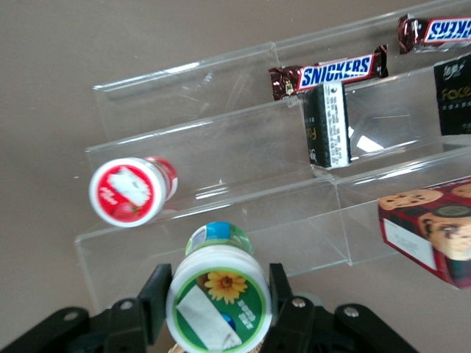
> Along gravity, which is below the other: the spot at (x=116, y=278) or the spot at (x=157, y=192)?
the spot at (x=116, y=278)
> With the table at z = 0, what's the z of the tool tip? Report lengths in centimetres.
24.1 cm
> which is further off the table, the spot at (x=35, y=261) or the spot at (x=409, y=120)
the spot at (x=409, y=120)
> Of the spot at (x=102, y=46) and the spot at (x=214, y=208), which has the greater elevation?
the spot at (x=214, y=208)
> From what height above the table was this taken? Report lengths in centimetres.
39.0 cm
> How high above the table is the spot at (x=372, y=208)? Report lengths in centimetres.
14.5 cm
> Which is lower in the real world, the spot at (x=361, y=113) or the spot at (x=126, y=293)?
the spot at (x=361, y=113)
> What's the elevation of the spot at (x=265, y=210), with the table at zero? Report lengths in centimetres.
14.6 cm
